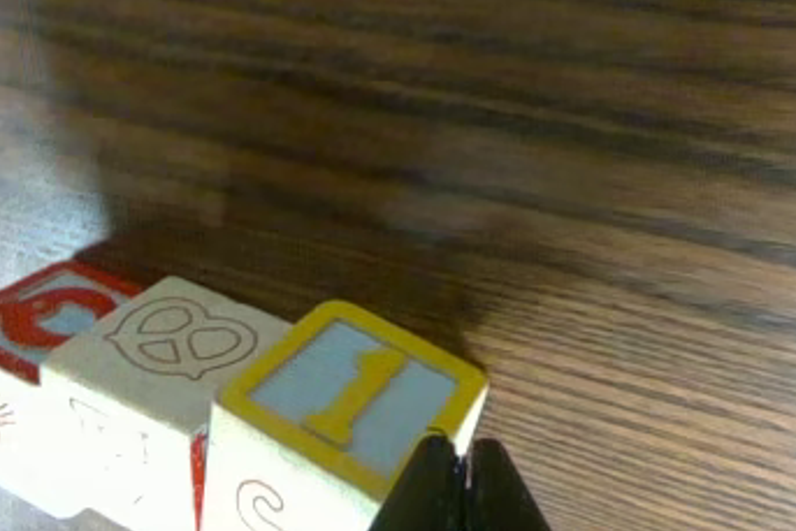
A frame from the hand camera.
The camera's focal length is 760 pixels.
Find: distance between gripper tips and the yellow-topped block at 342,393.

2.1cm

